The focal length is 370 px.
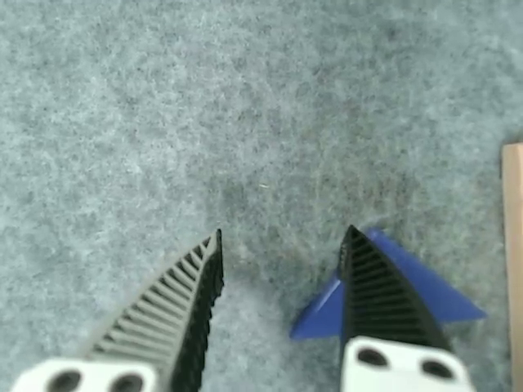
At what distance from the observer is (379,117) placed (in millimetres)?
137

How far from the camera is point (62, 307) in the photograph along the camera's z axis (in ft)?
0.439

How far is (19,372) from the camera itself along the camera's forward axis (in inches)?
5.26

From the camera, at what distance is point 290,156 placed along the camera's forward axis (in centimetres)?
13.6

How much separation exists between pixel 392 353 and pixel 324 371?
0.067 meters

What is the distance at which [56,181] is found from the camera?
0.135 m

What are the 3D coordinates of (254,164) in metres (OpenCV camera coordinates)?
(-0.002, -0.011, 0.136)

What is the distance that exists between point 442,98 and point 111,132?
0.123 meters

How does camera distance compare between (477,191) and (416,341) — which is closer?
(416,341)

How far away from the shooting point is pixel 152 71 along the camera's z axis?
0.447 ft

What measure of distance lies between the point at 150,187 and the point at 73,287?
0.045 meters

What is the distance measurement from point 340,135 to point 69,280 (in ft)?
0.368

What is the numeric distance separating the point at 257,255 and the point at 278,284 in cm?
1.3

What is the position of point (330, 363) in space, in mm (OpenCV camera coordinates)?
(26, 62, 136)

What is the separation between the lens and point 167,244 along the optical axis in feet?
0.443

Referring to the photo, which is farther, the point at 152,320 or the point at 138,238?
the point at 138,238

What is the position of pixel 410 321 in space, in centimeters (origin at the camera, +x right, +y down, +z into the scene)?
(3.6, 3.0, 8.8)

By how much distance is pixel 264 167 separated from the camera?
0.136m

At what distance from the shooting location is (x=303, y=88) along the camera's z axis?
5.39 inches

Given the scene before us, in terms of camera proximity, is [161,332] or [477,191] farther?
[477,191]

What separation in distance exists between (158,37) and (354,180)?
0.089 metres
